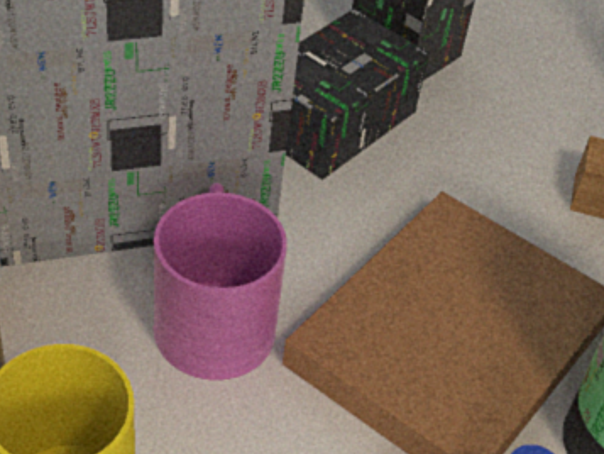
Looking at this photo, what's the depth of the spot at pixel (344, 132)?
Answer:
Approximately 34.9 inches
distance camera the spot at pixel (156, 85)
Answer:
Approximately 28.6 inches
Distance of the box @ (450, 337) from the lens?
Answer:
Approximately 30.3 inches
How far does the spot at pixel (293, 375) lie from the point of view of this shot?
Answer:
Approximately 30.4 inches
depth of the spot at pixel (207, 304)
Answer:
Approximately 27.7 inches
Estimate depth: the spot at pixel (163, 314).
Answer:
Approximately 29.1 inches
